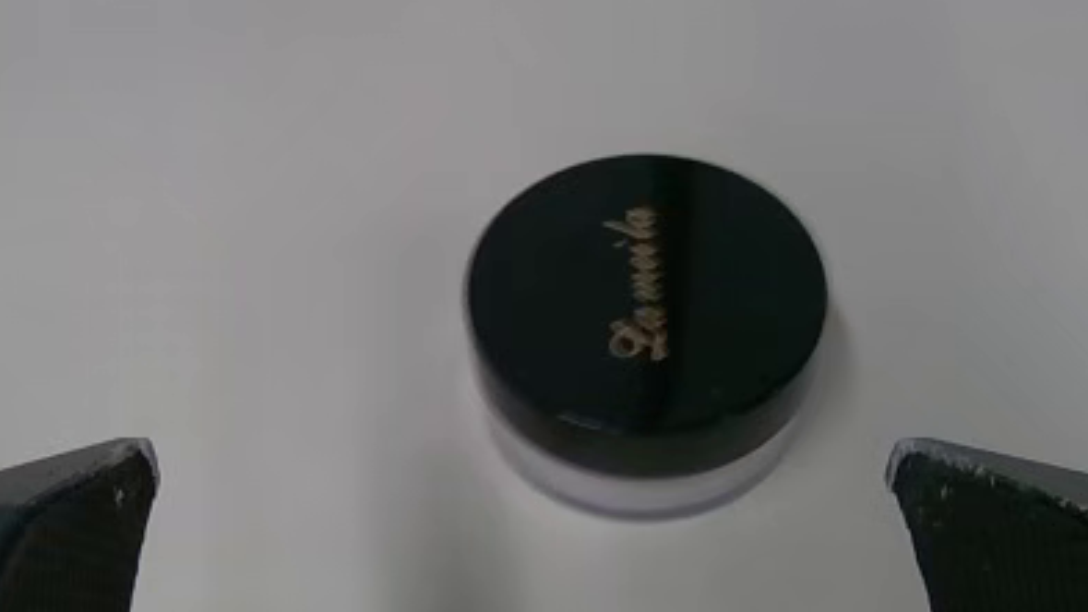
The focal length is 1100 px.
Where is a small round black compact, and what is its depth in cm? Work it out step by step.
Position in the image: (649, 294)
Edge pixels: (646, 156), (646, 516)
Span in the image = 516 - 156 = 360 px
Real span: about 5.7 cm
Depth = focal length * real span / span in the image = 1100 * 5.7 / 360 = 17.4 cm
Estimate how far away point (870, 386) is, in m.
0.17
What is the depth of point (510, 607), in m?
0.16
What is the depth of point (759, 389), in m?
0.15
